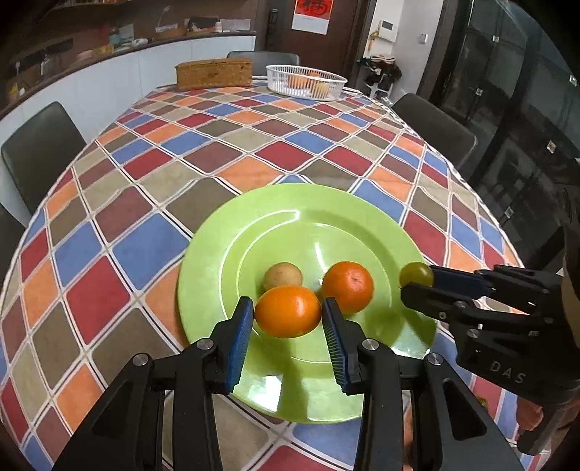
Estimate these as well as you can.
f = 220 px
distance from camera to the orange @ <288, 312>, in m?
0.11 m

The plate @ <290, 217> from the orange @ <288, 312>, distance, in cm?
12 cm

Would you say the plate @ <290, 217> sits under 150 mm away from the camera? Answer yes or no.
no

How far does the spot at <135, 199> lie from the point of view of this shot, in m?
0.22 m

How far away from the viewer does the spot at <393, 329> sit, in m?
0.16 m

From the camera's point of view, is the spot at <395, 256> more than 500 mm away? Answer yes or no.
no

